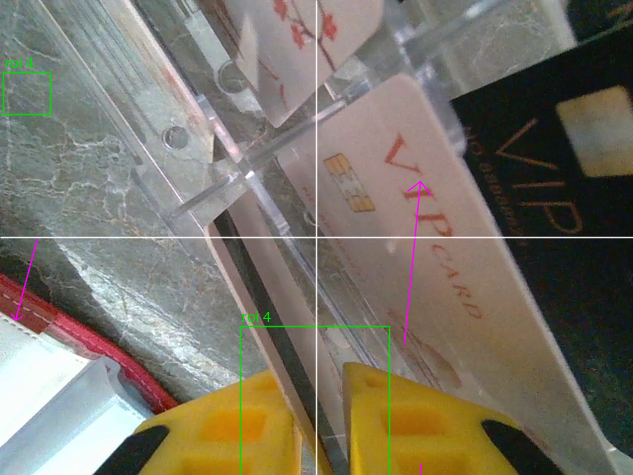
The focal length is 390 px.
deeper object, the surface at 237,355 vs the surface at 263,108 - The surface at 237,355.
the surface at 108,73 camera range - 107 mm.
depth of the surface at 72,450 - 121 mm.
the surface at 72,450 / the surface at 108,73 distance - 115 mm.
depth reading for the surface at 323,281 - 124 mm.
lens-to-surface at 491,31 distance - 109 mm.
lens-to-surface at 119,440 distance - 120 mm.
